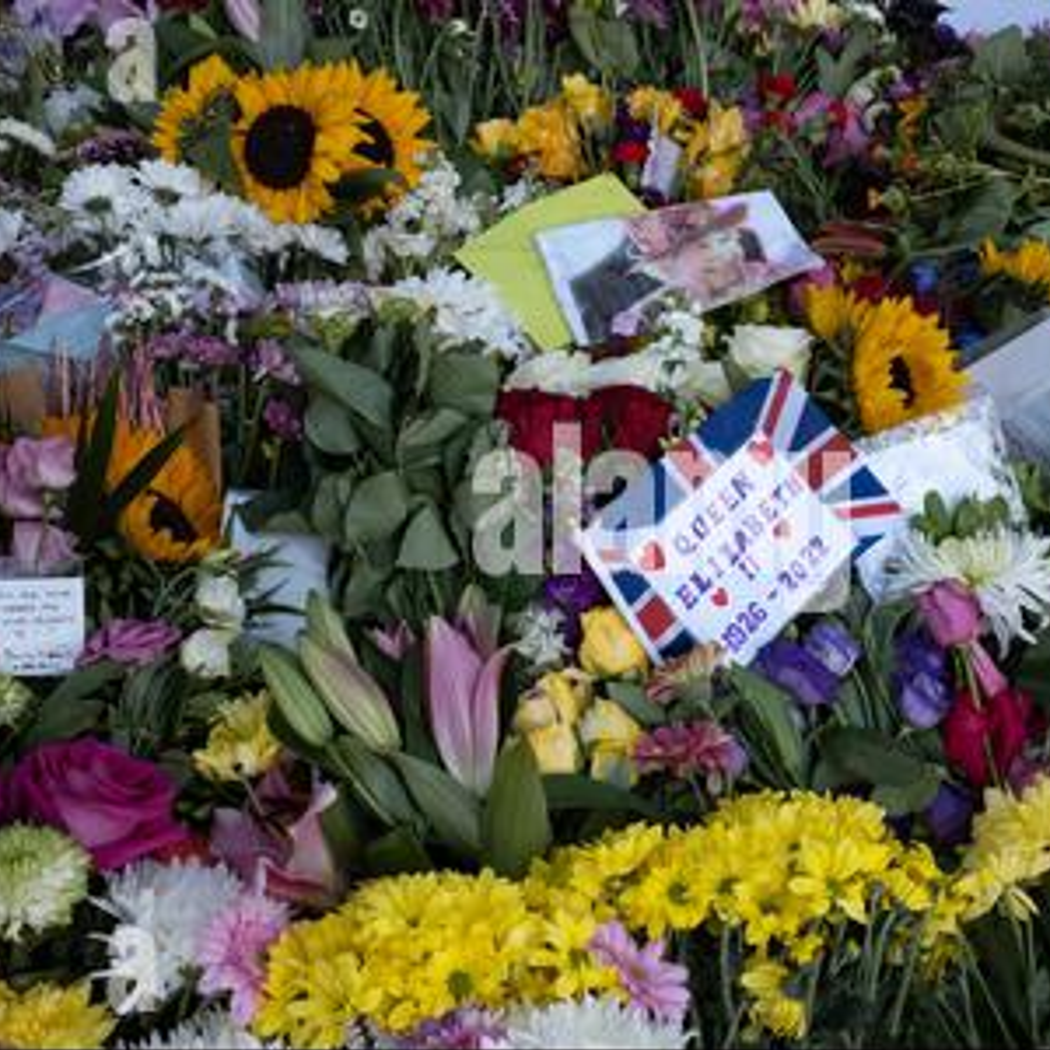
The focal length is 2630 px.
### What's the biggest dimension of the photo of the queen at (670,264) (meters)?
Somewhere around 0.182 m.

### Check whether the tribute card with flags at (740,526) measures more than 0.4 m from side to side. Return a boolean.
False

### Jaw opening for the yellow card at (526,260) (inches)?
It's about 4.6 in across.

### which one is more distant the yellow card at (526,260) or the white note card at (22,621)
The more distant is the yellow card.

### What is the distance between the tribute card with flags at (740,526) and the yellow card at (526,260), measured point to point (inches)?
Best guess: 14.9 in.

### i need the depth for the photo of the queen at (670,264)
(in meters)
The camera is 1.944 m from the photo of the queen at (670,264).

